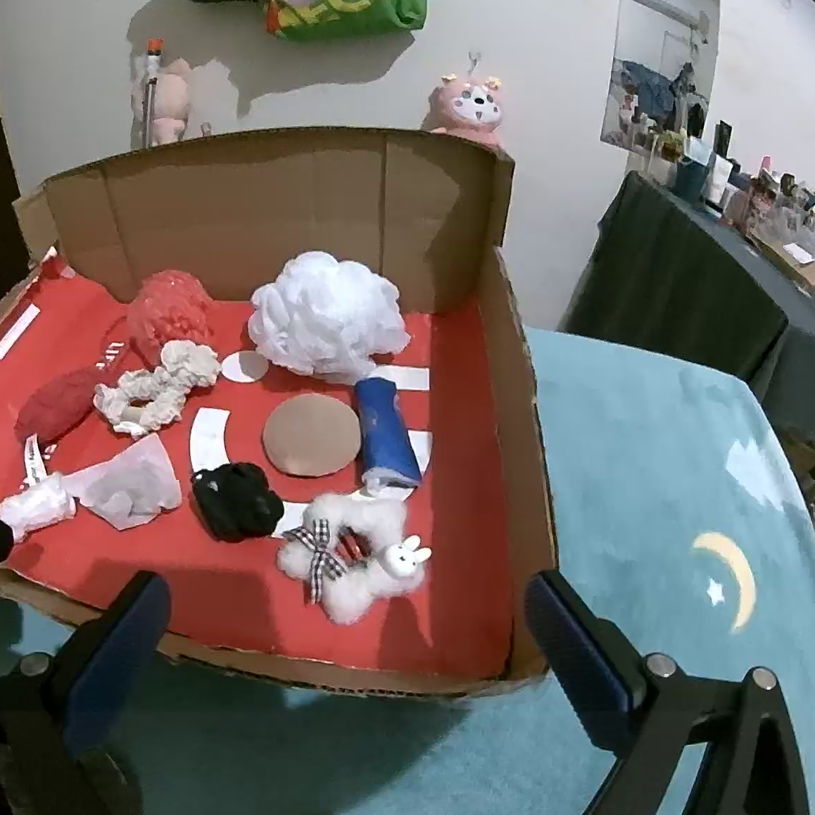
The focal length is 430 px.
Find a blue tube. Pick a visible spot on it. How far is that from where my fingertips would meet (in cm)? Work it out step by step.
Where the fingertips would meet: pixel (349, 568), depth: about 12.9 cm
Blue tube: pixel (386, 429), depth: about 22.1 cm
Forward = object depth - fingertip depth = 22.1 - 12.9 = 9.2 cm
Right of the fingertips: about 2.0 cm
Down from the fingertips: about -4.7 cm
Total distance = sqrt(forward^2 + right^2 + down^2) = sqrt(9.2^2 + 2.0^2 + (-4.7)^2) = 10.5 cm
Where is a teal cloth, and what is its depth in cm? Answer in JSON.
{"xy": [661, 490], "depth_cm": 21.6}
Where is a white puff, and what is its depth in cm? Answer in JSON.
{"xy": [327, 321], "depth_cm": 21.5}
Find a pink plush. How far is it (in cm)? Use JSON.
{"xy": [468, 105], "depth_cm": 66.8}
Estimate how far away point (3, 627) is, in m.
0.164
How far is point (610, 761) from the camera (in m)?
0.127
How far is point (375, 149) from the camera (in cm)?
22.1
